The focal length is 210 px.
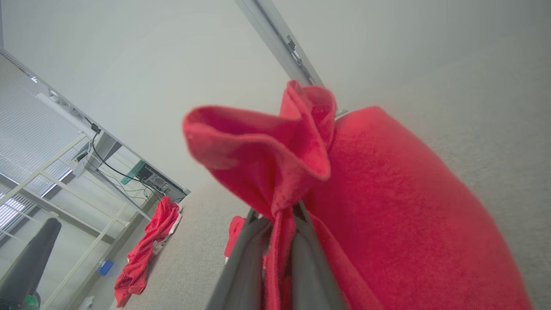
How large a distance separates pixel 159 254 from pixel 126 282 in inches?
3.32

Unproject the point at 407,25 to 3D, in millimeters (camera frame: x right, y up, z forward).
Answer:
(303, 335, 472)

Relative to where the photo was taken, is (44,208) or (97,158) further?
(44,208)

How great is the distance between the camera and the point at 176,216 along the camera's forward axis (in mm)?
545

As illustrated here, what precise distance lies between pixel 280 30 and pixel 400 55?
12.28 inches

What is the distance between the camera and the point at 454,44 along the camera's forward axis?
471 millimetres

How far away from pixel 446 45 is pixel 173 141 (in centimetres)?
102.9

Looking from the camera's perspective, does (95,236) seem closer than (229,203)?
No

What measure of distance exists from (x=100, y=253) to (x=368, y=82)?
2616mm

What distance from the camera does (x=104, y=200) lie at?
7.030ft

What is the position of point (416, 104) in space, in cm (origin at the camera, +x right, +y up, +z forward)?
(17.4, 8.2, 25.7)

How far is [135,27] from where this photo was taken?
640 mm

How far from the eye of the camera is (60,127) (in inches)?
77.72

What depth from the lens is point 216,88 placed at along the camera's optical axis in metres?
0.724

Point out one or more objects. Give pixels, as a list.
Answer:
- red cloth (327, 181)

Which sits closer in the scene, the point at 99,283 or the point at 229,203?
the point at 229,203

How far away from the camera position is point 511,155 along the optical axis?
147mm

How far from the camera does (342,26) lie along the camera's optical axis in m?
0.511
